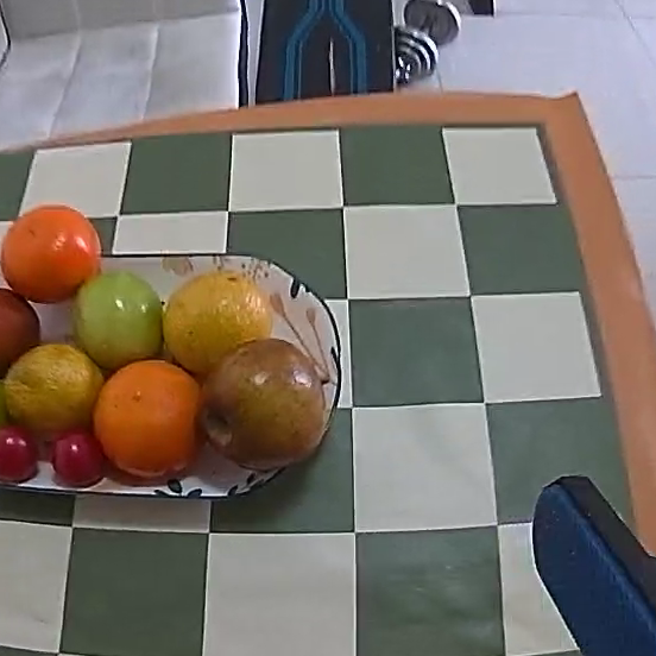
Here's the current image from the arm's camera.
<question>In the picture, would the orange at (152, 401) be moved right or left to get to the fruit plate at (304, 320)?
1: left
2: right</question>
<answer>2</answer>
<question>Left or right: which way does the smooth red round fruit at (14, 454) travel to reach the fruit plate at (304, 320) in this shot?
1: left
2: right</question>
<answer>2</answer>
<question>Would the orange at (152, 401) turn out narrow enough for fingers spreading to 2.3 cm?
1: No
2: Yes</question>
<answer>1</answer>
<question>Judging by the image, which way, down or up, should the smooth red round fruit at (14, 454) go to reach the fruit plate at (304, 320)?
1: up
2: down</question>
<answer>1</answer>
